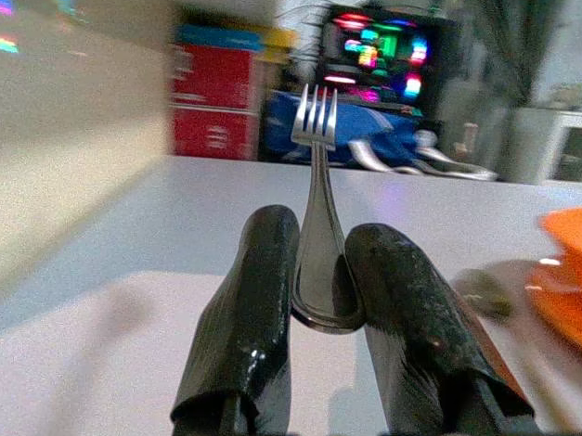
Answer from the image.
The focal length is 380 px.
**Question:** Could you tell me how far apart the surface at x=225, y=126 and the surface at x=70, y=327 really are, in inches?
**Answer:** 22.9 inches

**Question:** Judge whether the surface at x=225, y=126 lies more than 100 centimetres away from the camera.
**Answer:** no

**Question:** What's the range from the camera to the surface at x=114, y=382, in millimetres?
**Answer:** 204 millimetres

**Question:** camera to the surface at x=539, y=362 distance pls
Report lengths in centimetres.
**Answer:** 25.0 centimetres

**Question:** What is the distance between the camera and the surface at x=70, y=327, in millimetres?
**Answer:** 242 millimetres

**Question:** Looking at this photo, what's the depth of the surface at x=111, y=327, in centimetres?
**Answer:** 24.6 centimetres

